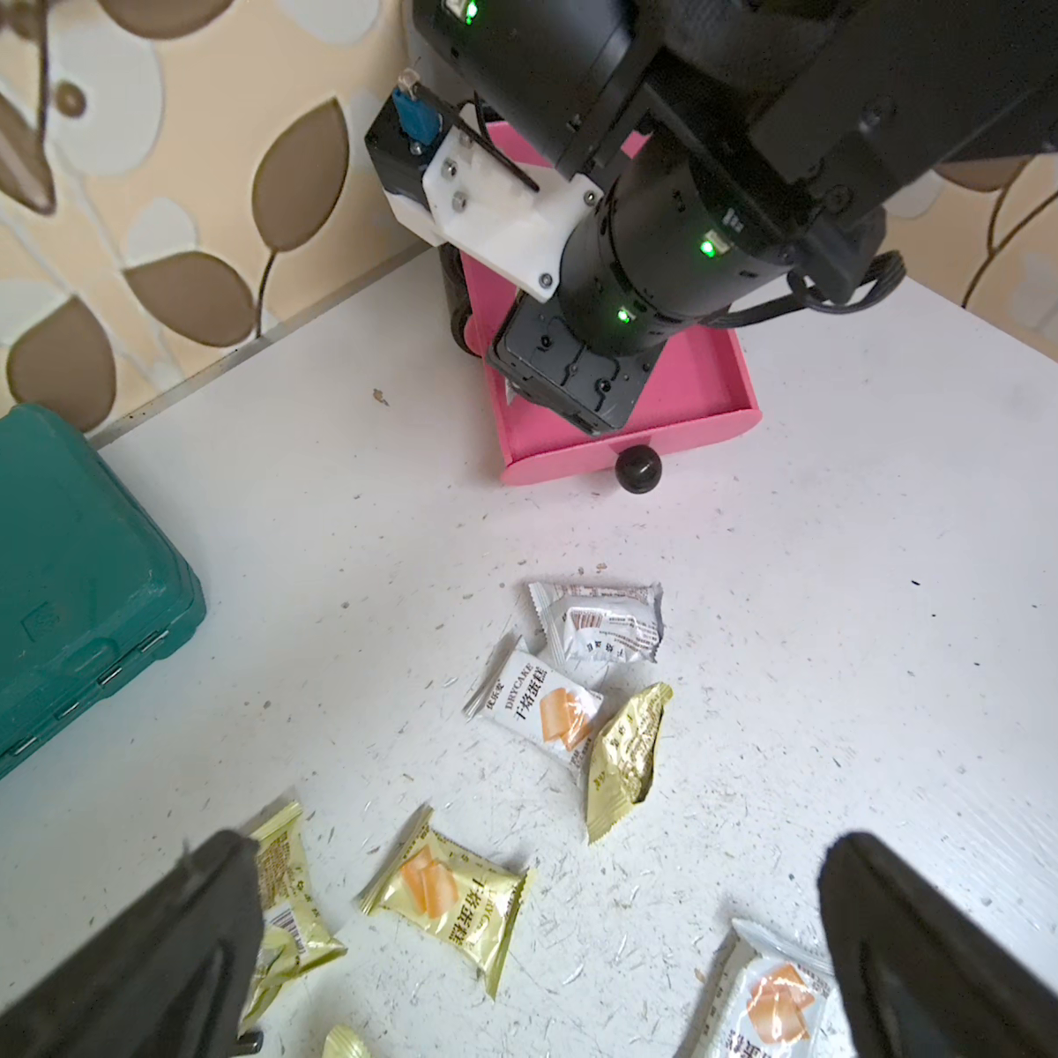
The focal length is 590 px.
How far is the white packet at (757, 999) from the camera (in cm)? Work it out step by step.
True size ≈ 5.5 cm
Edge pixels: (715, 987), (828, 1021)
Size in the image = √((828 - 715)² + (1021 - 987)²) = 118 px
Depth = focal length × true size / size in the image = 590 × 5.5 / 118 = 27.5 cm
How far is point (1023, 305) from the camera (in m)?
0.56
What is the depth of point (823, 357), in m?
0.50
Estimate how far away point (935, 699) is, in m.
0.36
